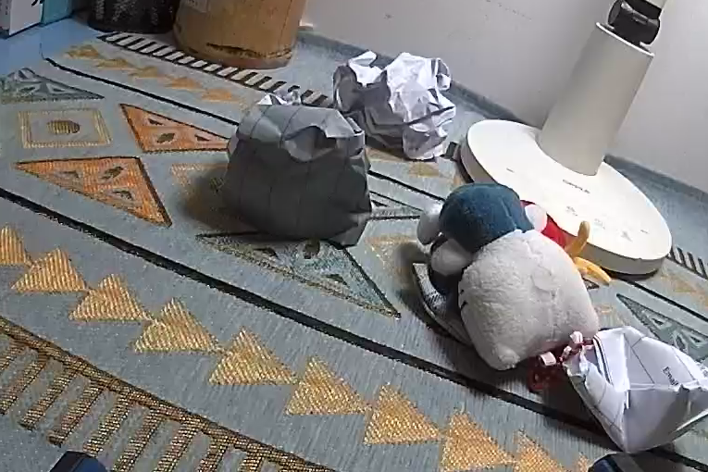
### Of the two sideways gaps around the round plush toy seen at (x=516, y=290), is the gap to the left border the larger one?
yes

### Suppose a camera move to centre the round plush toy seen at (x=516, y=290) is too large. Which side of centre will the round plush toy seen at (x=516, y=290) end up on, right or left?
left

